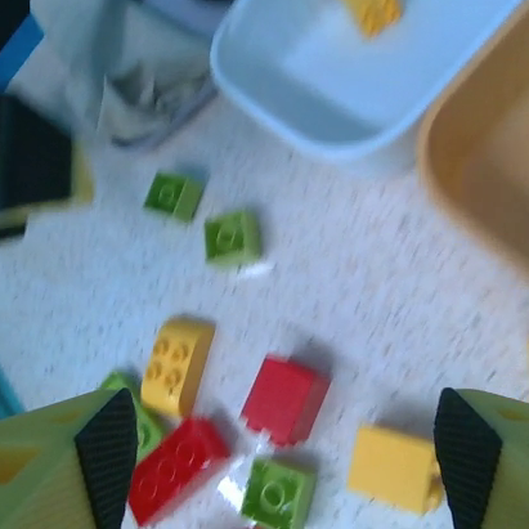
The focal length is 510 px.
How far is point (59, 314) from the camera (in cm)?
40.3
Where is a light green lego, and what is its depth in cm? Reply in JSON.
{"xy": [281, 489], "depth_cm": 26.8}
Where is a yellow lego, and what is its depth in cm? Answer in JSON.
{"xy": [171, 380], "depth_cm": 31.8}
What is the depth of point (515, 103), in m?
0.296
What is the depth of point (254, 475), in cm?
27.8
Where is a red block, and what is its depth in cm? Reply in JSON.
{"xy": [192, 453], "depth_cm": 29.3}
